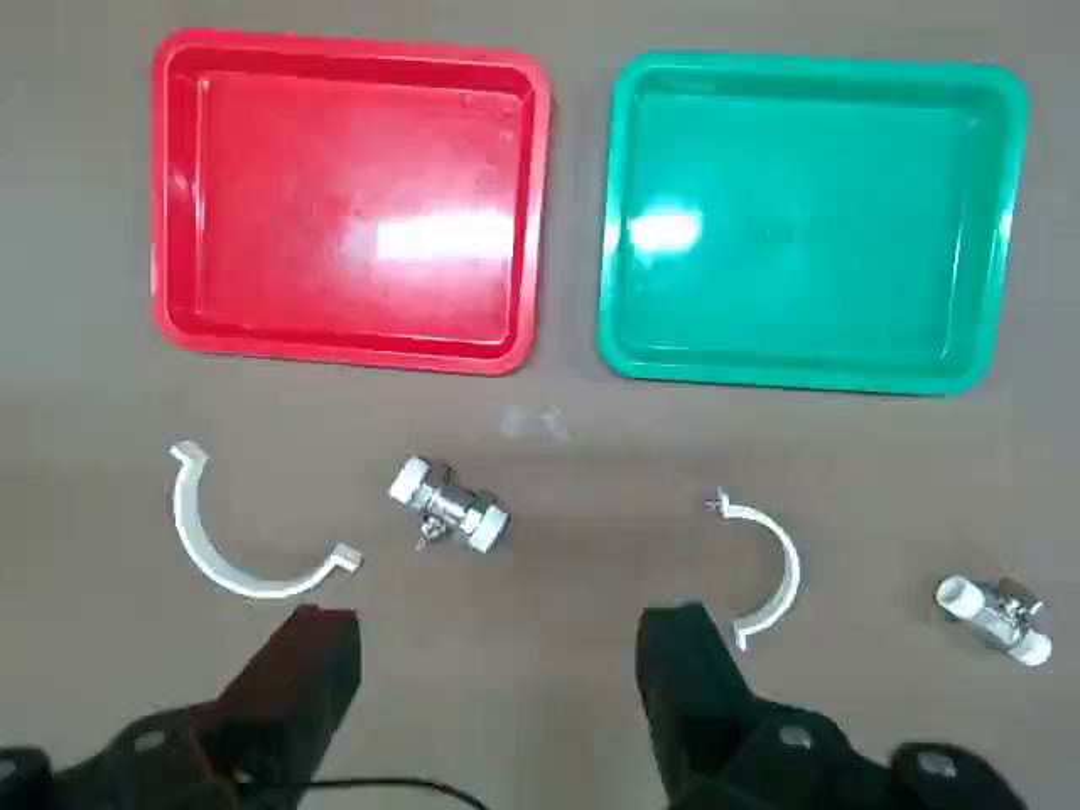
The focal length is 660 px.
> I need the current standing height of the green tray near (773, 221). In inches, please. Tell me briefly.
The green tray near (773, 221) rises 1.1 inches from the table.
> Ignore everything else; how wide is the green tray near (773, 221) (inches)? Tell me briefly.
The span of the green tray near (773, 221) from edge to edge is 13.0 inches.
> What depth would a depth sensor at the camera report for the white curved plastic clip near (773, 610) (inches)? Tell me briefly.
The distance between the lens and the white curved plastic clip near (773, 610) is 23.5 inches.
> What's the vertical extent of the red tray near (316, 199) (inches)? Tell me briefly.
As it sits, the red tray near (316, 199) is 1.0 inches tall.
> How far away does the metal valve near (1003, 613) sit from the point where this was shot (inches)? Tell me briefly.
The z-distance from the camera to the metal valve near (1003, 613) is 22.6 inches.
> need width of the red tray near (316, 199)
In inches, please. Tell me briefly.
The real-world width of the red tray near (316, 199) is close to 13.1 inches.
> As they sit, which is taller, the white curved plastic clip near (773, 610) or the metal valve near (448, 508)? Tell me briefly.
The one that's taller is the metal valve.
